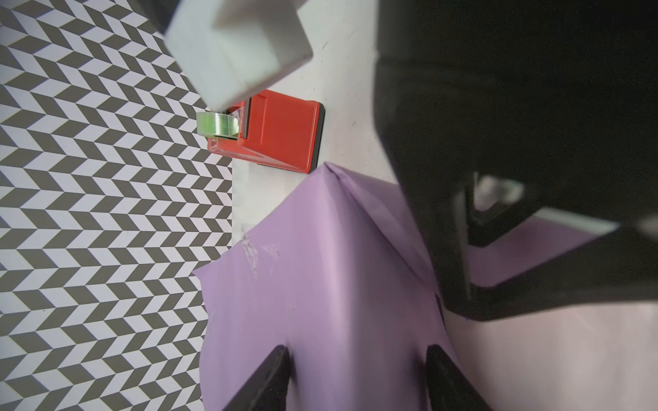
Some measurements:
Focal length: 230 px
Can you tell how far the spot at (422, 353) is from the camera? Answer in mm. 93
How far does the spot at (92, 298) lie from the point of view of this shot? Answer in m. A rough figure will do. 0.35
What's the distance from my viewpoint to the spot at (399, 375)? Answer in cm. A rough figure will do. 8
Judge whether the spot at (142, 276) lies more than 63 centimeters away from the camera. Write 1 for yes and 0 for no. 0
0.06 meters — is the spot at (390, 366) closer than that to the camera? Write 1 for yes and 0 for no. 0
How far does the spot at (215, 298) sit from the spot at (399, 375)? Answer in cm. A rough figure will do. 15
